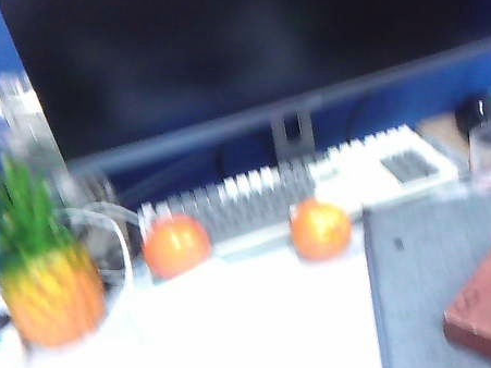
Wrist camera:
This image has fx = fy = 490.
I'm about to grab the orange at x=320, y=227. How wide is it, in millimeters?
72 millimeters
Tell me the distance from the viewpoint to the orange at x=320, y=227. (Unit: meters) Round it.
0.58 meters
